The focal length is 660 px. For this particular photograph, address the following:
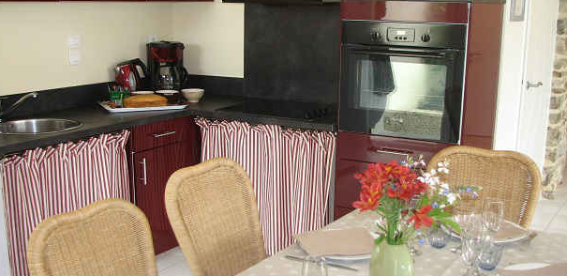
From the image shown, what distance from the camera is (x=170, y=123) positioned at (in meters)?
3.70

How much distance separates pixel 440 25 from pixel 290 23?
1.20 meters

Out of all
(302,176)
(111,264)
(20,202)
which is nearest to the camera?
(111,264)

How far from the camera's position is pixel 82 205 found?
3267mm

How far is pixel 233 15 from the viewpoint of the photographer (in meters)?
4.28

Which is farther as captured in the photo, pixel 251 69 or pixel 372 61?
pixel 251 69

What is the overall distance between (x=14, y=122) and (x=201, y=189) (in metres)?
1.74

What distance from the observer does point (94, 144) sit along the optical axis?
10.8ft

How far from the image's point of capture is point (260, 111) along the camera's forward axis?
380 centimetres

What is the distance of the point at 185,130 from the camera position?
383cm

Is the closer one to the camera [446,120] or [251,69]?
[446,120]

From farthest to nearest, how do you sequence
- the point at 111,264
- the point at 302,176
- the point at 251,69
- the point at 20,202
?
the point at 251,69
the point at 302,176
the point at 20,202
the point at 111,264

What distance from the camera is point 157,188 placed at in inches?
146

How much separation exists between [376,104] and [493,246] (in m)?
1.68

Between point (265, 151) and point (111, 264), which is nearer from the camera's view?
point (111, 264)

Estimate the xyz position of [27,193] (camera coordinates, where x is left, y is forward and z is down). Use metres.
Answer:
(1.15, 3.01, 0.25)

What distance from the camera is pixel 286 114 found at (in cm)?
373

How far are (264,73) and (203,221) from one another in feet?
7.37

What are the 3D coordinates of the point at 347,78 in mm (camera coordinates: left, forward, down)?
(-330, 3435, -308)

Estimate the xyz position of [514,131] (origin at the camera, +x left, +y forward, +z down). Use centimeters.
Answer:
(-129, 370, -3)

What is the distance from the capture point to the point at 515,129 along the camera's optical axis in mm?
3776

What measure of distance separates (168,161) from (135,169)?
24cm

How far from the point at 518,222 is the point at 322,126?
132cm
